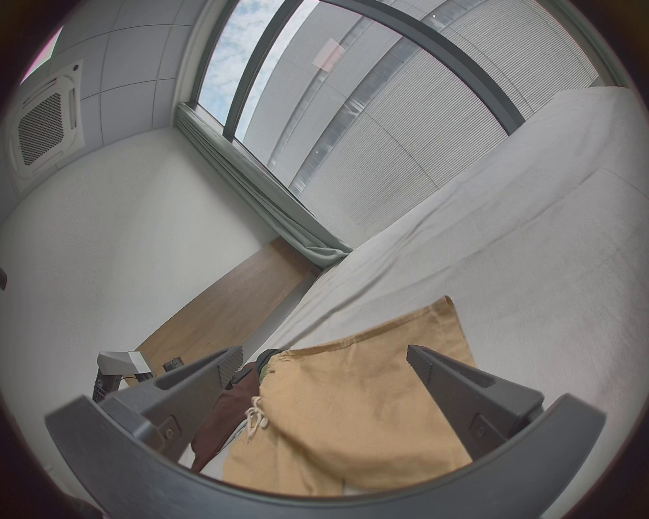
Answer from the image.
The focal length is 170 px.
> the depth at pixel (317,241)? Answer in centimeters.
Around 129.0 centimeters.
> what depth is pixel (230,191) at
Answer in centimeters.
Around 139.7 centimeters.
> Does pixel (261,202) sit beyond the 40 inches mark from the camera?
Yes.
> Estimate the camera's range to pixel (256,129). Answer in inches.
Around 47.6 inches.
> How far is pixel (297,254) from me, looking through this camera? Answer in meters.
Around 1.429 meters.
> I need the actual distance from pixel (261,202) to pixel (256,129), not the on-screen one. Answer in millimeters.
Around 653 millimeters.
